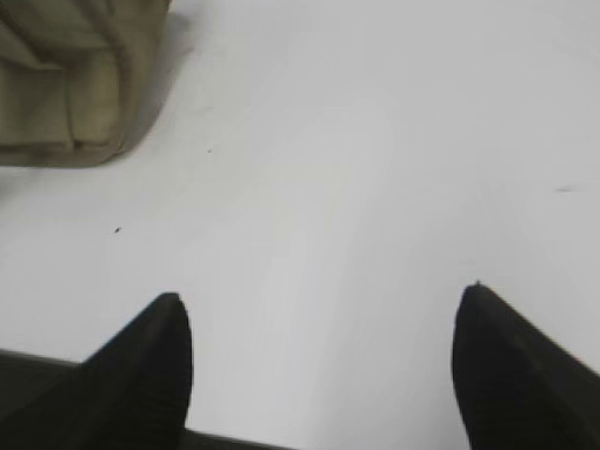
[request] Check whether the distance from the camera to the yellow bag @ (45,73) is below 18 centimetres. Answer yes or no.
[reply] no
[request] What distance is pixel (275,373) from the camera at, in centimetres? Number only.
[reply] 33.4
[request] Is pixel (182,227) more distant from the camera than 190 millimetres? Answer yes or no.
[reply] yes
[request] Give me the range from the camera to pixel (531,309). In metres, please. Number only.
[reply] 0.342
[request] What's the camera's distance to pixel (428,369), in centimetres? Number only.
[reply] 32.9
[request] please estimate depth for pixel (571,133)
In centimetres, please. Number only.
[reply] 39.7
